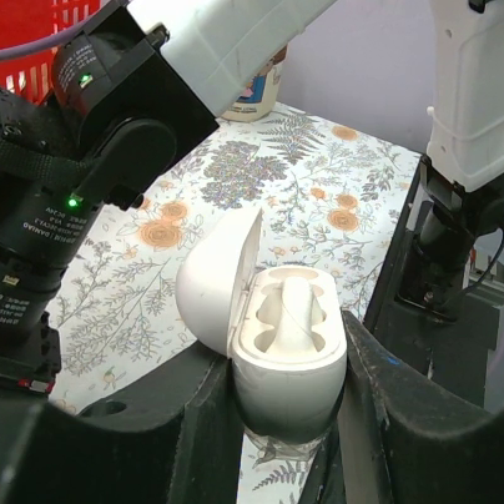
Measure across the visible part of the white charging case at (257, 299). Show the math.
True size ≈ 4.8 cm
Endpoints: (214, 227), (331, 420)
Apparent size = sqrt((331 - 214)^2 + (420 - 227)^2) = 226 px
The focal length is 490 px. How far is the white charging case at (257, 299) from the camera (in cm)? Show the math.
Distance from the camera = focal length * true size / apparent size = 490 * 4.8 / 226 = 10.4 cm
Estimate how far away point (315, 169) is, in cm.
67.6
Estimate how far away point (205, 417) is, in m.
0.071
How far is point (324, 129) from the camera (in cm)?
76.2
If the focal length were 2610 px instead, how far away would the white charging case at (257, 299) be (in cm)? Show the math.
Distance from the camera = focal length * true size / apparent size = 2610 * 4.8 / 226 = 55.4 cm
